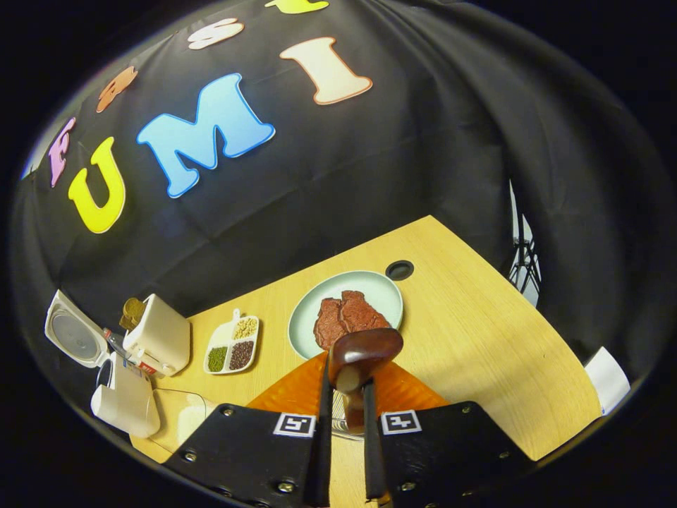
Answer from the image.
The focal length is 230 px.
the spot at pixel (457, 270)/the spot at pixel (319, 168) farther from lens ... spot at pixel (319, 168)
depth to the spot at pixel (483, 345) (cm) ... 22.8
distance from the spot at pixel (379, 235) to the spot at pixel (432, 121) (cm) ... 42.7
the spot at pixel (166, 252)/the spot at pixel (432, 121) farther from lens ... spot at pixel (166, 252)
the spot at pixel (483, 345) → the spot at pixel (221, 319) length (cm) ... 60.1
